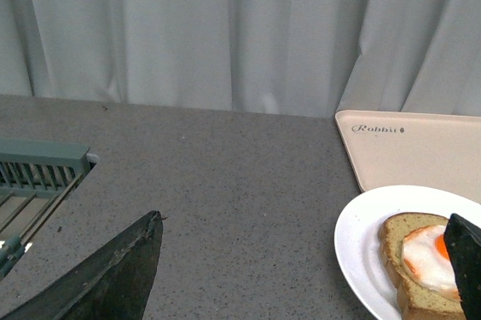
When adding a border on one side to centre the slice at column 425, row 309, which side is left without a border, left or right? left
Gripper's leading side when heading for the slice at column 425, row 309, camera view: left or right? right
